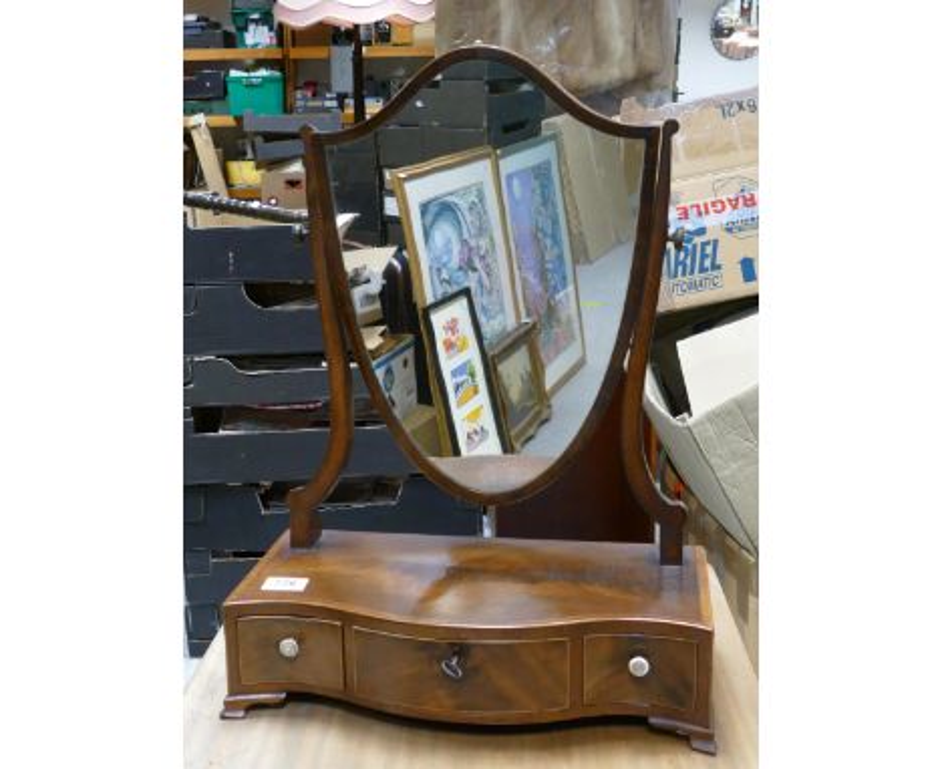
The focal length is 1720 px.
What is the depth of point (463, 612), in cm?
166.0
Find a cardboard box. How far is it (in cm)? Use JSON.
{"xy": [717, 425], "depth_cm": 194.8}
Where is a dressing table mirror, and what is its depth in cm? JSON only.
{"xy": [488, 421], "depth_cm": 177.0}
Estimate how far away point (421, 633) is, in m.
1.65
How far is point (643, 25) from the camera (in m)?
2.40
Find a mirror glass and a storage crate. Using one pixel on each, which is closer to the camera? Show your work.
Mirror glass: at (490, 266), depth: about 173.0 cm
Storage crate: at (280, 451), depth: about 227.9 cm
Depths: 173.0 < 227.9
Closer: mirror glass
